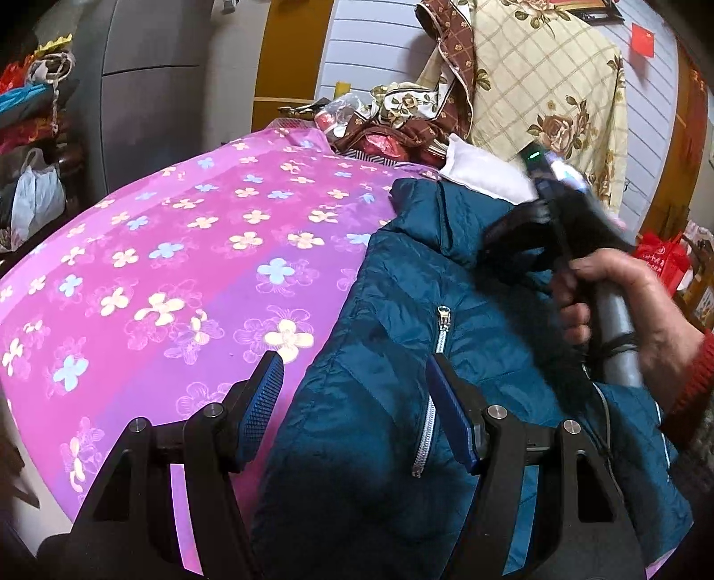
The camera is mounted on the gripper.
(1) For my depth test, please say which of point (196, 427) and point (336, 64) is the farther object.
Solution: It's point (336, 64).
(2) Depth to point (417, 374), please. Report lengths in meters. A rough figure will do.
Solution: 0.18 m.
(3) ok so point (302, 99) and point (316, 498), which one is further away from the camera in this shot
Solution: Point (302, 99) is more distant.
